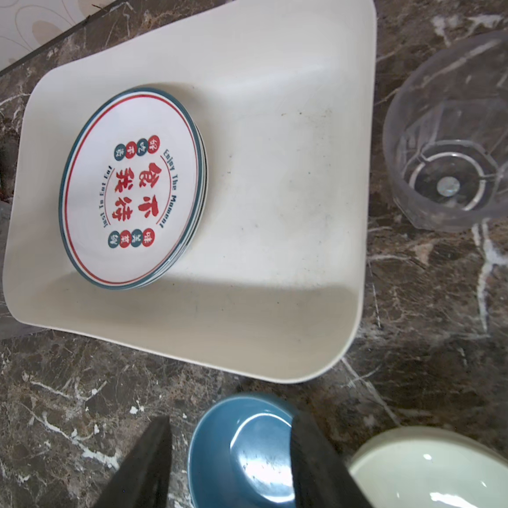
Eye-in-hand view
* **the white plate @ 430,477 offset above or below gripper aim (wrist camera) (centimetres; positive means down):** +8.4
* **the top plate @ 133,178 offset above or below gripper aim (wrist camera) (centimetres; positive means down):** -1.7
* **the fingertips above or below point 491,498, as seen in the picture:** above
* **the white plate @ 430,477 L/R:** right
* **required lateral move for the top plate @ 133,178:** left
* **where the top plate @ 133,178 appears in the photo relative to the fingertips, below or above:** above
